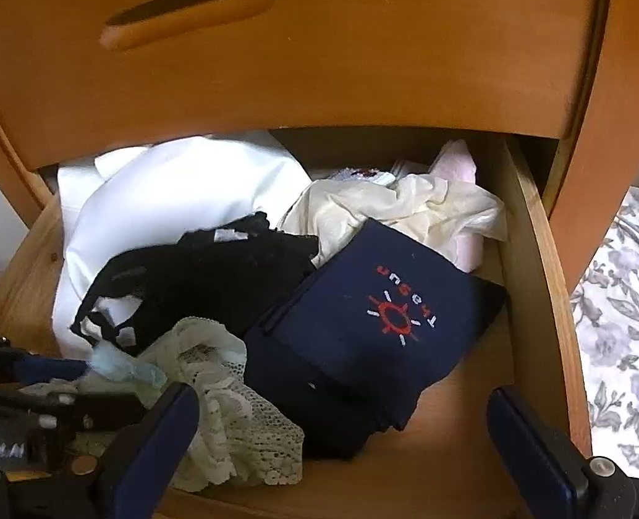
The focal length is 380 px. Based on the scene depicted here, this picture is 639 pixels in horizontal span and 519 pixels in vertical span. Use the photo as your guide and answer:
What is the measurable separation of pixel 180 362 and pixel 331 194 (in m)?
0.120

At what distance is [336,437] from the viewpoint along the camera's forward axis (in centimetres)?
16.9

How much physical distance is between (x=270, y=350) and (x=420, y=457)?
0.094 m

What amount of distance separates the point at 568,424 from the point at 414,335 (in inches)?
3.39

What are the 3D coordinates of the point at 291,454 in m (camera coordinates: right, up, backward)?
(-0.013, -0.088, -0.156)

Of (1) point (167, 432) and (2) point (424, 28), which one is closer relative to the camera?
(1) point (167, 432)

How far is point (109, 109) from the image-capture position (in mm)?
190

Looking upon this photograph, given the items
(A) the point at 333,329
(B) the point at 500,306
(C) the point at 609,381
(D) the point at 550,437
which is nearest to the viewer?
(D) the point at 550,437

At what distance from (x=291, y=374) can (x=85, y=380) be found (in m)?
0.103

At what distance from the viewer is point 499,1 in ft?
0.383

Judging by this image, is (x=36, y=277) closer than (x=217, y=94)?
No

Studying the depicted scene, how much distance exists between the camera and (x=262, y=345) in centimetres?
18.1

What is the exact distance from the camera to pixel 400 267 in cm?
18.9

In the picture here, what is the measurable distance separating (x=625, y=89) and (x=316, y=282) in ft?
0.590

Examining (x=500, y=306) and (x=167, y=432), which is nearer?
(x=167, y=432)

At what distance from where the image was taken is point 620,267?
0.396m

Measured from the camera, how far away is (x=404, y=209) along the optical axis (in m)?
0.214

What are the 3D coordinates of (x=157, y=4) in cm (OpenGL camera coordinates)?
(-8.0, 12.4, -14.1)

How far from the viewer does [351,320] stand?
178 millimetres

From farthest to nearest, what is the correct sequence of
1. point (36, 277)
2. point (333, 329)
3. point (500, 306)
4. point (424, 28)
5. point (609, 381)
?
point (609, 381)
point (36, 277)
point (500, 306)
point (333, 329)
point (424, 28)

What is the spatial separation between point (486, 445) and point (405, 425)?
0.046 metres

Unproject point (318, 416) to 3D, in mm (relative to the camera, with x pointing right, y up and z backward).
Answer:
(-1, -76, -173)

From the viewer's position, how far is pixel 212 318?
0.183 meters
